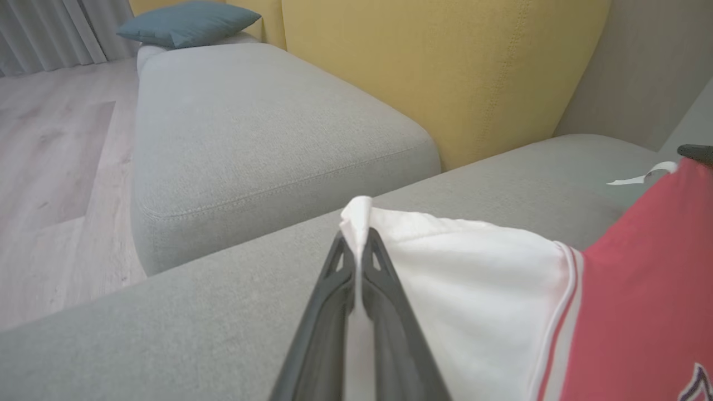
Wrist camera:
From the look of it, point [124, 281] is 651 millimeters from the camera.
The camera is separated from point [293, 111] by 537 millimeters.
In terms of distance to the camera, between point [602, 172] and point [233, 321] the larger belongs to point [602, 172].
Going straight from point [492, 147] to point [233, 321] covers 557 millimeters.
Point [239, 44] appears at a camera distance of 1112 millimeters.
Straight-line distance, point [239, 44] to point [293, 111]: 845 millimeters.
The segment joining point [124, 281] and point [602, 172] has a length of 992 millimeters.
